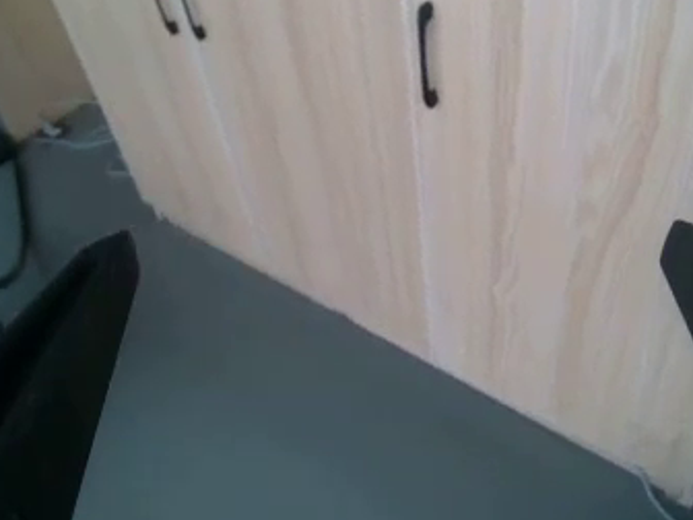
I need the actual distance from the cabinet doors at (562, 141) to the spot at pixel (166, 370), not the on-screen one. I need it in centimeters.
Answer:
83.7 centimeters
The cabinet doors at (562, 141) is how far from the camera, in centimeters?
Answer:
70.2 centimeters
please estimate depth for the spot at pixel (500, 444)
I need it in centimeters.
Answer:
105.9 centimeters
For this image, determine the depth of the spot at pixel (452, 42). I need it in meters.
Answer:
0.713 meters
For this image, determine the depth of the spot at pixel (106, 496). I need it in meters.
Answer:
1.086 meters
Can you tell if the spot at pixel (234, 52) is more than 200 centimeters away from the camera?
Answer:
no
